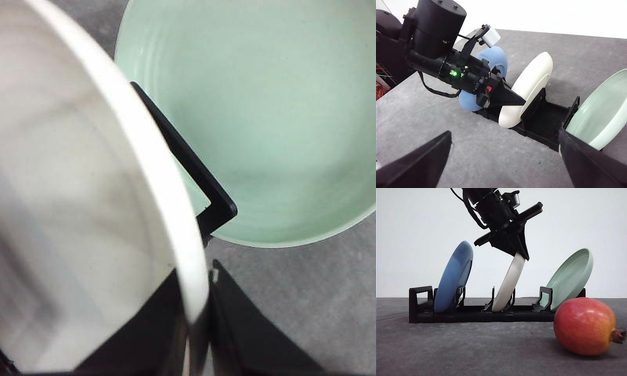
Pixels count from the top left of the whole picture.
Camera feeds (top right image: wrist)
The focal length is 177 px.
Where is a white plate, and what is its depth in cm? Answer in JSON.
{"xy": [527, 90], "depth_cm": 33.6}
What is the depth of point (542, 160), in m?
0.398
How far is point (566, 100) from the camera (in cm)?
50.0
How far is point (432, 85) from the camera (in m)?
0.765
